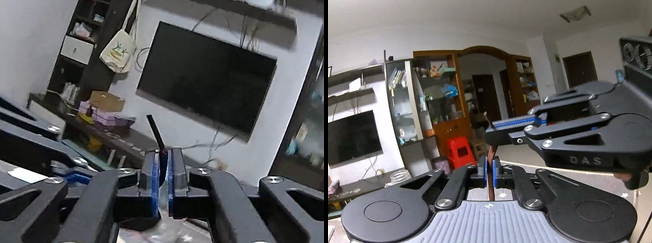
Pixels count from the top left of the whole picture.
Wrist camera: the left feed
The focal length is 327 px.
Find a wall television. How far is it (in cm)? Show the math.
Location: (205, 80)
Edges: (192, 115), (219, 40)
Size in the image = sqrt((219 - 192)**2 + (115 - 40)**2) = 80 px
Real size ~ 64.3 cm
Depth = focal length * real size / size in the image = 327 * 64.3 / 80 = 262.8 cm
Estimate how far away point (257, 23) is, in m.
2.50
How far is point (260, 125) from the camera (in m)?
2.39
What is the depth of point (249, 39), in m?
2.51
